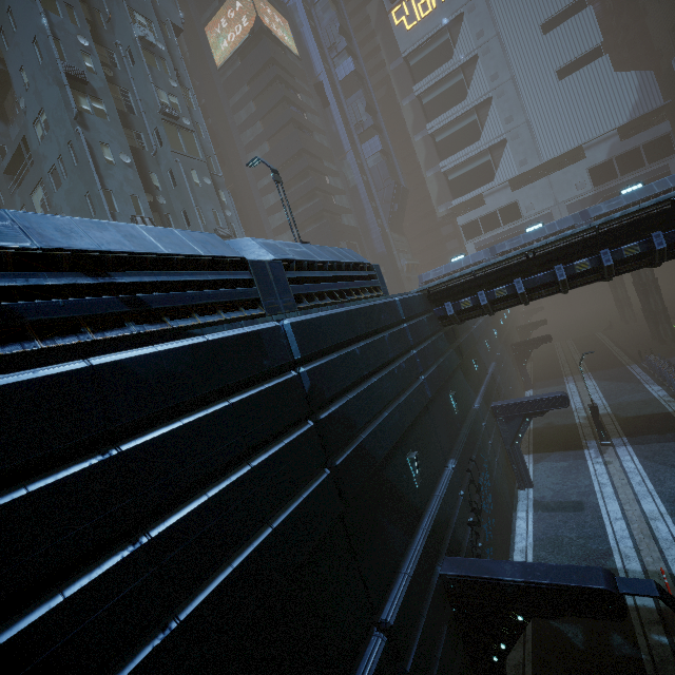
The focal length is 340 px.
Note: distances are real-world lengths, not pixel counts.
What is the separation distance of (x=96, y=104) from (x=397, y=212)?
4017cm

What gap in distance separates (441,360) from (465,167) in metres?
46.2

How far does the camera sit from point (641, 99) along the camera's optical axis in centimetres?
3862

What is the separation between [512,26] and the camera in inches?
1705

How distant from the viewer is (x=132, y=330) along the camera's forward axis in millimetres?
4379

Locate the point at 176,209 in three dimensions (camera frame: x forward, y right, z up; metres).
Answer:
(24.11, -11.49, 9.15)

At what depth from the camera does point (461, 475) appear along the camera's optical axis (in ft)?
38.4

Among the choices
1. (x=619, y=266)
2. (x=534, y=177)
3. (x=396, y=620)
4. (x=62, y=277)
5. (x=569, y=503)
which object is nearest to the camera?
(x=62, y=277)

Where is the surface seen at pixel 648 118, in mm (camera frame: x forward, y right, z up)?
(40281, 37071, 26120)

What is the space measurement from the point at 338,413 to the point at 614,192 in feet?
170

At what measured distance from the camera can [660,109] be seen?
3850 cm

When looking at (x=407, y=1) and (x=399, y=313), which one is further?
(x=407, y=1)

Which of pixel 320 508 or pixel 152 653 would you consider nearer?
pixel 152 653

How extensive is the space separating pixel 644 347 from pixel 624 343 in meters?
3.86

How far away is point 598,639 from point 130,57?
3941cm

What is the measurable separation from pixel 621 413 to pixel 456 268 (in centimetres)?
1528

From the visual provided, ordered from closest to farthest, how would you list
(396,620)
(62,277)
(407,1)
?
(62,277)
(396,620)
(407,1)

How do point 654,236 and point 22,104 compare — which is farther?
point 22,104

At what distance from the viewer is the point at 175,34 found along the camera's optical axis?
30703 millimetres

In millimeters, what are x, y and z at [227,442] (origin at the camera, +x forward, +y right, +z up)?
(4547, -1485, -1414)

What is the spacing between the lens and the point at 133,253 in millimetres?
4766

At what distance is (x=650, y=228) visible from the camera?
419 inches

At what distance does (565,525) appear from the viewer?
49.6ft
